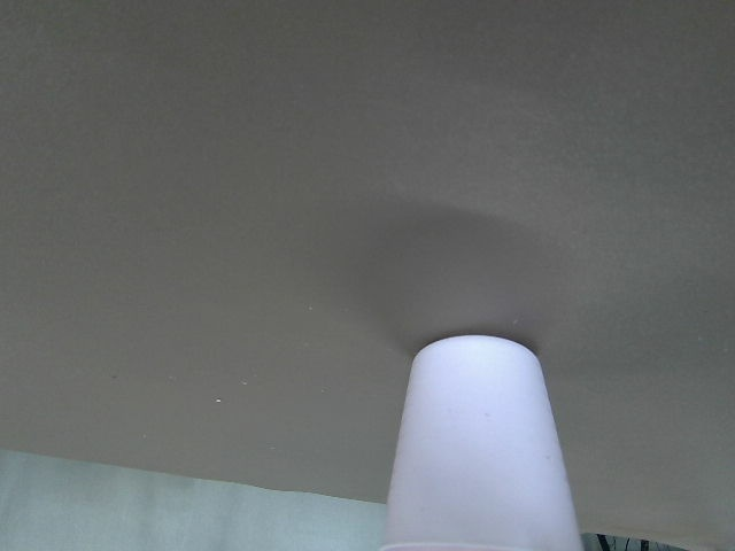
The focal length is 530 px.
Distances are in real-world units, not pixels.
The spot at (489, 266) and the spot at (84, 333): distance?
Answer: 19.6 centimetres
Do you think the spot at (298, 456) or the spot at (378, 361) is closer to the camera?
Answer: the spot at (378, 361)
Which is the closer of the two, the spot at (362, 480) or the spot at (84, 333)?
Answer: the spot at (84, 333)
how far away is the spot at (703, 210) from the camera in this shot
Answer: 15.4 centimetres
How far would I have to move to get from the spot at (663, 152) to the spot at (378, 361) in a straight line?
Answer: 15.8 centimetres
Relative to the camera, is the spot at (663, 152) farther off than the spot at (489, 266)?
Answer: no
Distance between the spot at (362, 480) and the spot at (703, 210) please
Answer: 38.7 centimetres
